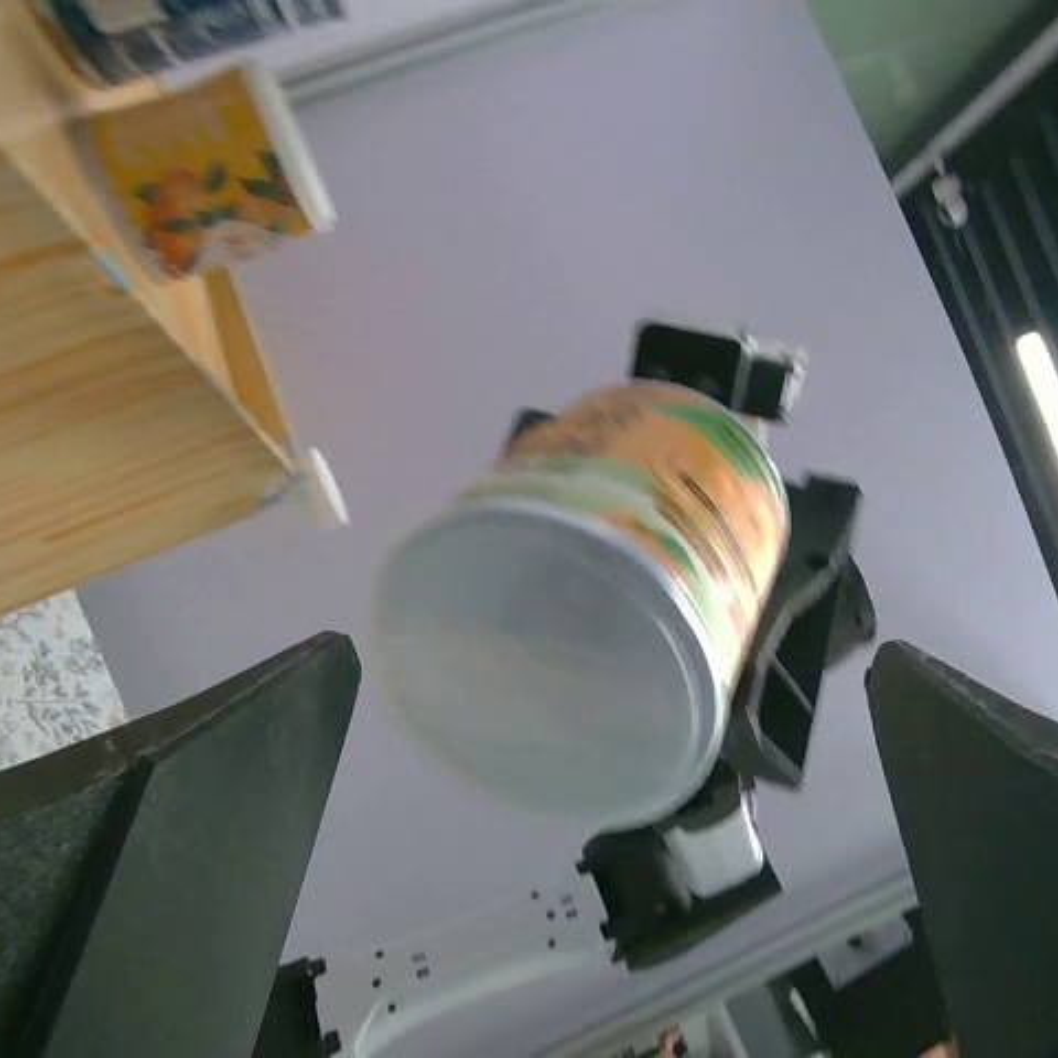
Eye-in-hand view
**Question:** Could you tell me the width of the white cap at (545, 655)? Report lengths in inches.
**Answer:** 2.9

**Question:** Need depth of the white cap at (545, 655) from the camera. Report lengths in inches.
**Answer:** 6.6

